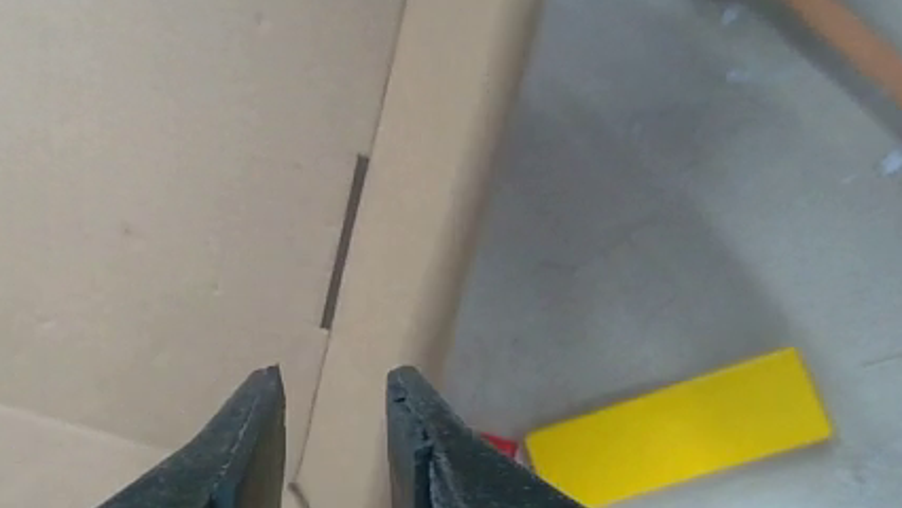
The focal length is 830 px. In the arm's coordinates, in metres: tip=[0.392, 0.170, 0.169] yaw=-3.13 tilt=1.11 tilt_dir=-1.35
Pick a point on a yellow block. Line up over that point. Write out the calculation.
Yellow block: pixel (750, 411)
Going straight down, the gripper lands at: (497, 406)
Error right in the image ≈ 0.080 m
Error up in the image ≈ -0.003 m
Image right, in the arm's axes = (cos(yaw), sin(yaw)) = (cos(-3.13), sin(-3.13)) = (-1.000, -0.012)
Image up, in the arm's axes = (-sin(yaw), cos(yaw)) = (0.012, -1.000)
Move = error right × image right + error up × image up = 0.080 × (-1.000, -0.012) + (-0.003) × (0.012, -1.000) = (-0.080, 0.002) m
Goal = tip + move = (0.392, 0.170) + (-0.080, 0.002) = (0.312, 0.172) m
Length of the move = √((-0.080)² + 0.002²) = 0.080 m
Lined up already (within 0.02 m)? 0.080 ≥ 0.02, so no
